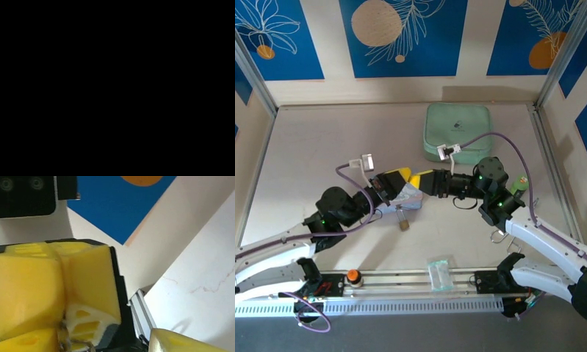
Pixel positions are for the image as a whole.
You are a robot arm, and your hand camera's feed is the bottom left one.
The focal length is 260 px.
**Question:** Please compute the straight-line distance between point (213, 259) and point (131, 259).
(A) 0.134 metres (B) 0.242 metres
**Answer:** (B)

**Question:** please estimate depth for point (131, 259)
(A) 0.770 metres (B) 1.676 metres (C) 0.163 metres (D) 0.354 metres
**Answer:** (A)

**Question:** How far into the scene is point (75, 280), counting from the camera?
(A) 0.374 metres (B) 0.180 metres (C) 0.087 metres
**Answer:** (C)

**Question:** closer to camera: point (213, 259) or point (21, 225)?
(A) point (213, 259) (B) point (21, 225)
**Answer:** (B)

